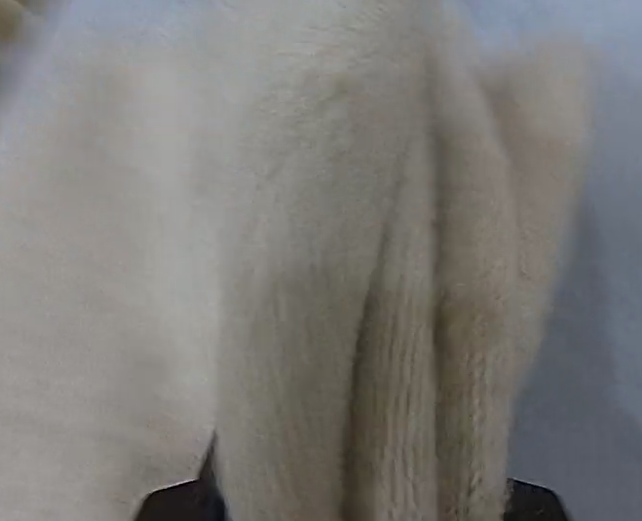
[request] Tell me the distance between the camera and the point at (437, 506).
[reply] 94 millimeters
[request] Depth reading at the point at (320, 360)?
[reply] 100 millimeters
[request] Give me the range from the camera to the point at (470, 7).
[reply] 343 millimeters
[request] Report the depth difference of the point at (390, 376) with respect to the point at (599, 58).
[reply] -169 millimeters
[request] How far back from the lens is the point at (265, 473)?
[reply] 96 millimeters
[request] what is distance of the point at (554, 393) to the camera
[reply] 219 millimeters
